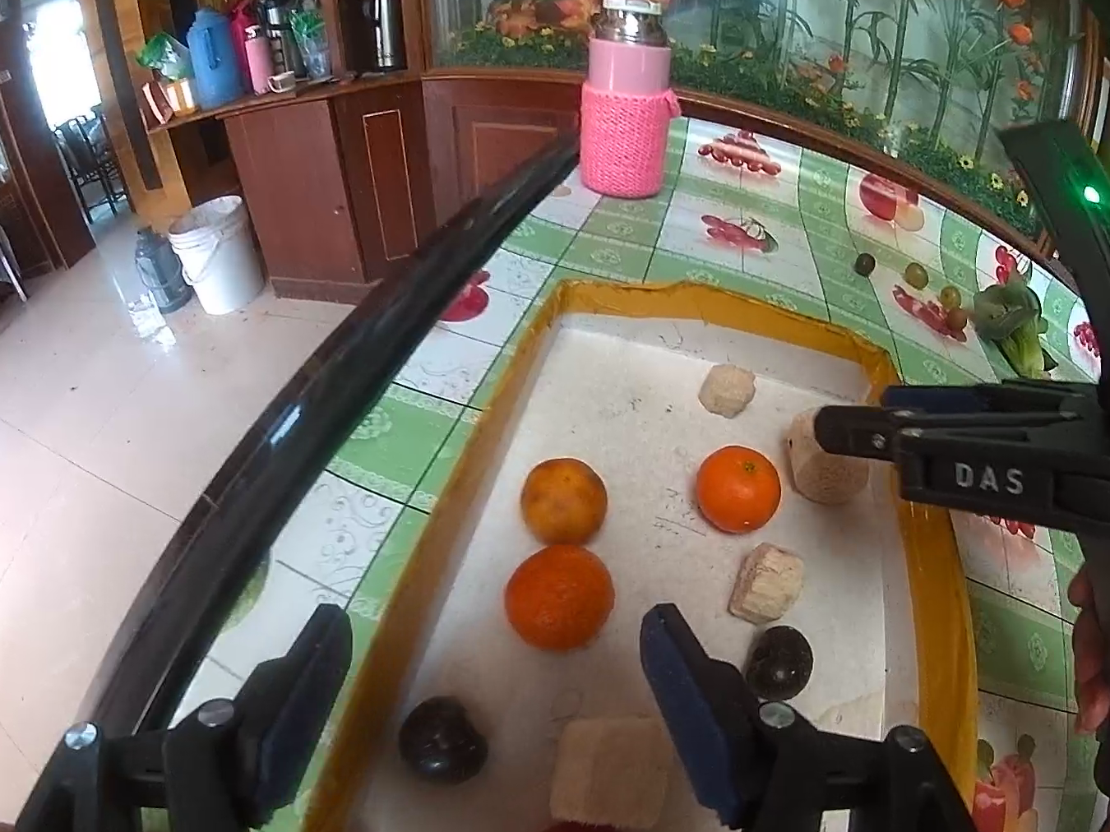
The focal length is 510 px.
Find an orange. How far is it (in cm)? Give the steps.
Position in the image: (558, 593)
Edge pixels: (521, 637), (599, 559)
Size in pixels = sqrt((599 - 521)^2 + (637 - 559)^2) = 110 px
Actual size ≈ 3.5 cm
Distance = focal length * actual size / size in pixels = 510 * 3.5 / 110 = 16.2 cm
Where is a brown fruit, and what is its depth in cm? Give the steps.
Position in the image: (563, 500)
Edge pixels: (520, 501), (607, 501)
Size in pixels = 607 - 520 = 87 px
Actual size ≈ 3.1 cm
Distance = focal length * actual size / size in pixels = 510 * 3.1 / 87 = 18.2 cm
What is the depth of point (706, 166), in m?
0.442
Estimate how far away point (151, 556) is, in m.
1.029
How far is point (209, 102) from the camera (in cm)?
104.8
